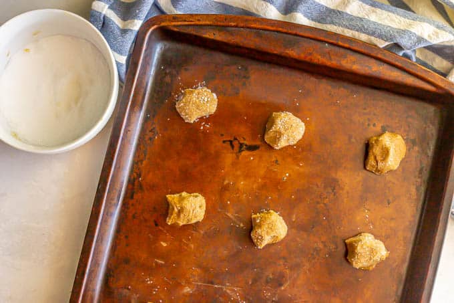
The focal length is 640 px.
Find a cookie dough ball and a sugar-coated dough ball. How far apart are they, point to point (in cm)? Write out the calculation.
Cookie dough ball: pixel (385, 152), depth ≈ 54.9 cm
Sugar-coated dough ball: pixel (196, 104), depth ≈ 54.1 cm
Gap across the image ≈ 16.6 cm
Depth gap = 54.9 - 54.1 = 0.8 cm
Straight-line distance = √(gap across the image² + depth gap²) = √(16.6² + 0.8²) = 16.6 cm
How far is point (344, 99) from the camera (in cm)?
56.7
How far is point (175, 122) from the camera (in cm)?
55.4
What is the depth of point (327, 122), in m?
0.56
